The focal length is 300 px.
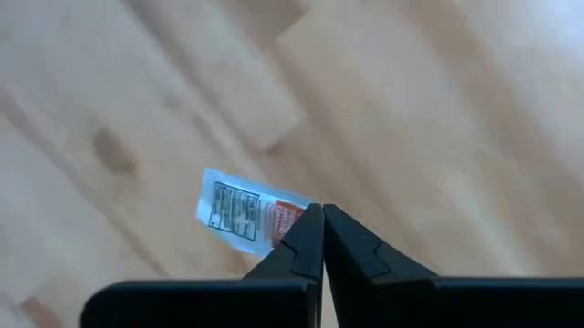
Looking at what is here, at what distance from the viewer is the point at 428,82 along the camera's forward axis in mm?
184

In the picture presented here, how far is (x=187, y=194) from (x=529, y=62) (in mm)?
232

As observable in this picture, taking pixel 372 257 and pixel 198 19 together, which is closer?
pixel 372 257

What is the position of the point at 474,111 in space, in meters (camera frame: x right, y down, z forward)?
(0.112, -0.033, 0.187)

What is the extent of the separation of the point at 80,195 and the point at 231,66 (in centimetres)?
12.3

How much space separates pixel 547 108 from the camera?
18.9cm

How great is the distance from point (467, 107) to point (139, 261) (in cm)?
23.1

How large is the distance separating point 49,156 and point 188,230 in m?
0.095

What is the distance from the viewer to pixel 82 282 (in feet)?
0.610

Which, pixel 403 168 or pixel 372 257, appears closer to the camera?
pixel 372 257

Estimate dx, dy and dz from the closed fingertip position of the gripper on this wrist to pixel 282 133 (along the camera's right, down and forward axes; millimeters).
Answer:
(-20, -37, 74)

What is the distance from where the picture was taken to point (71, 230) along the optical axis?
183 millimetres

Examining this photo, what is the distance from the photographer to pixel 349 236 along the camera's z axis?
0.077m

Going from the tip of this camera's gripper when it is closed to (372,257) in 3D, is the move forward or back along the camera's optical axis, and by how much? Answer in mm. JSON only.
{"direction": "back", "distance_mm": 43}

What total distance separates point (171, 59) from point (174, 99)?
2.4 centimetres

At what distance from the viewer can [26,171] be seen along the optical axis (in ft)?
0.585

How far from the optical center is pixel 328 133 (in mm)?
184

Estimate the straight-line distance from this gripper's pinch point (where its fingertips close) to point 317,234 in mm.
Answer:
31

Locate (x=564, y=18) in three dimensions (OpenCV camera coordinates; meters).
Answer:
(0.167, -0.091, 0.184)

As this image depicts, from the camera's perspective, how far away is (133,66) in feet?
0.576

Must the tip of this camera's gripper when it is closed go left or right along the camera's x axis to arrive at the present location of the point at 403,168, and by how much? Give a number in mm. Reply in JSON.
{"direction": "right", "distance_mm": 57}

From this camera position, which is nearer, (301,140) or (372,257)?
(372,257)

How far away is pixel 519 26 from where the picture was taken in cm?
18.3

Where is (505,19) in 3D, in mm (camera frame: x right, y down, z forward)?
(129, -90, 182)

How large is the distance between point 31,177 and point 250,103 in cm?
14.2
